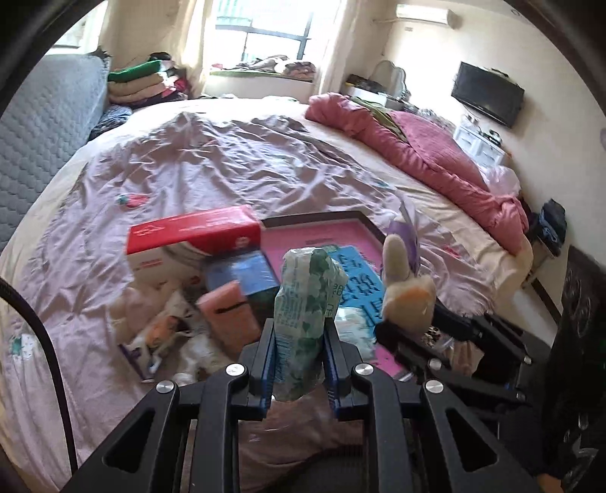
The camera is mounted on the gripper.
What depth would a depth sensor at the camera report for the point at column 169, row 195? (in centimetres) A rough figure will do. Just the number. 42
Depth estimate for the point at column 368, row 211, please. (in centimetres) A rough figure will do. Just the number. 51
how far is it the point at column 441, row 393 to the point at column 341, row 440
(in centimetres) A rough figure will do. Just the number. 20
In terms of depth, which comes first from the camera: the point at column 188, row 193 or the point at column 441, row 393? point at column 441, row 393
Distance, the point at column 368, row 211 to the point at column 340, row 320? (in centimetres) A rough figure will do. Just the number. 33
